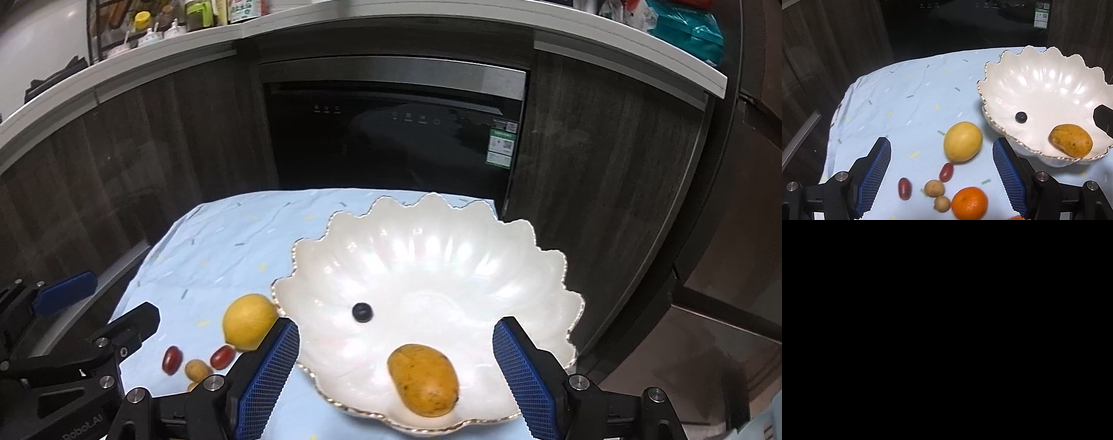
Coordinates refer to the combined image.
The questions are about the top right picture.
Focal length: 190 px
the lemon at [962, 142] width, estimated (mm): 61
point-to-point distance the pale blue speckled tablecloth at [899, 98]–the lemon at [962, 142] (mm): 195
the lemon at [962, 142] distance from lens (mm): 243
